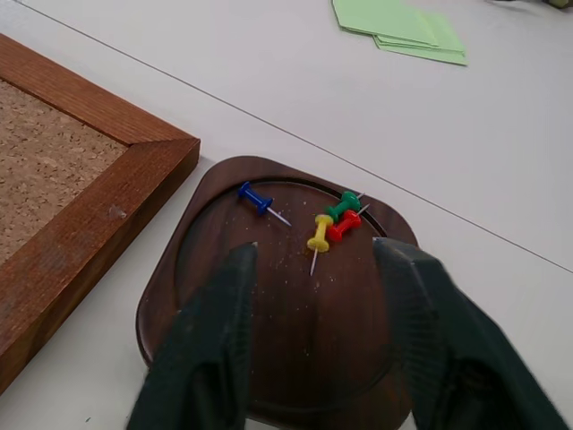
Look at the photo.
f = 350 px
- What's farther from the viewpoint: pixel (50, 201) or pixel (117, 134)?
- Looks like pixel (117, 134).
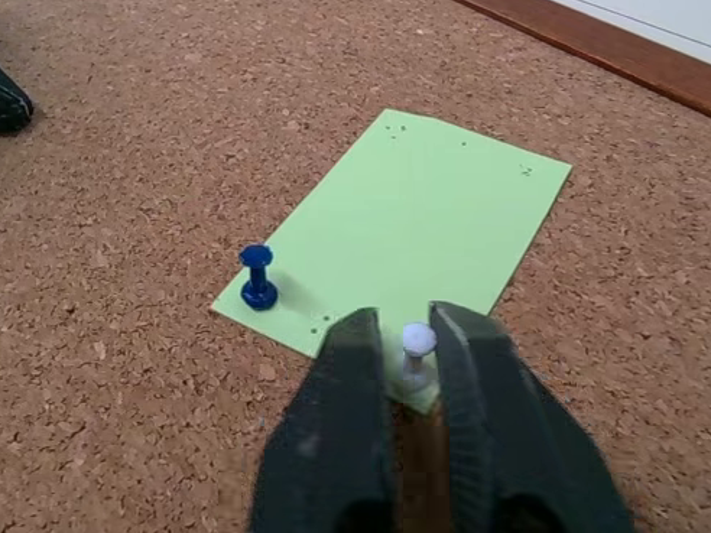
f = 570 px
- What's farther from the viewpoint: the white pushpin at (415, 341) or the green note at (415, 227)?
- Looks like the green note.
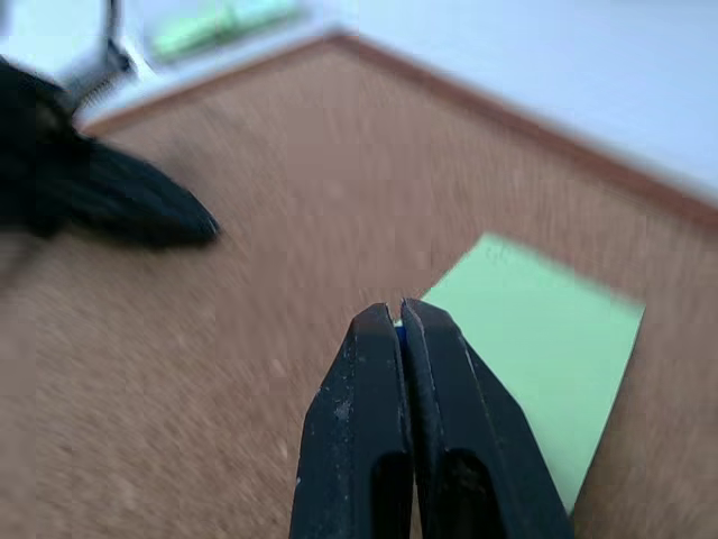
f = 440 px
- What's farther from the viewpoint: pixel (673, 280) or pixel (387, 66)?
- Looks like pixel (387, 66).
